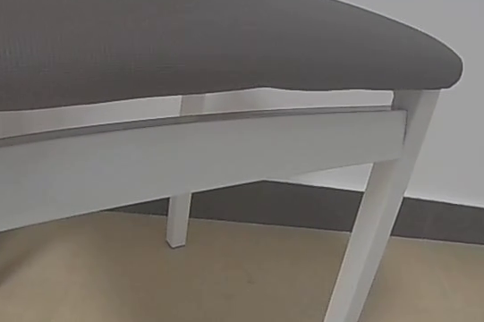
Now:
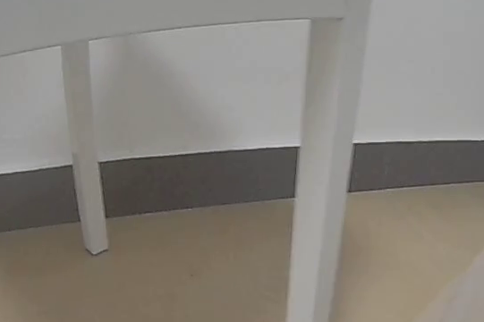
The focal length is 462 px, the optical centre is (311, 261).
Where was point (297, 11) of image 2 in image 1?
[366, 157]
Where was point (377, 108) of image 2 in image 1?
[432, 175]
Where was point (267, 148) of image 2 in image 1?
[331, 188]
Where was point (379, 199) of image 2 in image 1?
[417, 248]
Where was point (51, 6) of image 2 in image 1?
[230, 167]
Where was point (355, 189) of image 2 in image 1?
[398, 234]
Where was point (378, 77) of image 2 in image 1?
[437, 146]
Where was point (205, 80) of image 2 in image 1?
hidden
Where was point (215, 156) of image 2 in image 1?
[286, 186]
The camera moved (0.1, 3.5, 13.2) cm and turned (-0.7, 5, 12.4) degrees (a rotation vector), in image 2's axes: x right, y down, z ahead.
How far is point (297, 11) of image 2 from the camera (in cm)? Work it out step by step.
In image 1: (366, 157)
Lens distortion: too large to triangulate
Depth ≈ 20.3 cm
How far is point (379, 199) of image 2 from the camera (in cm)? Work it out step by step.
In image 1: (417, 248)
Lens distortion: small
Corrected for the turn = (417, 248) rotated by (0.7, -5, -12.4) degrees = (370, 225)
Parallax in y = 225 − 199 = 26 px
Pixels from centre = 225 − 261 = -36 px
Depth = (focal length × move down − pixels from centre × move ahead) ÷ parallax = (462 × 3.5 − (-36) × 13.2) ÷ 26 = (1617 − (-475.2)) ÷ 26 = 2092.2 ÷ 26 = 80.5 cm
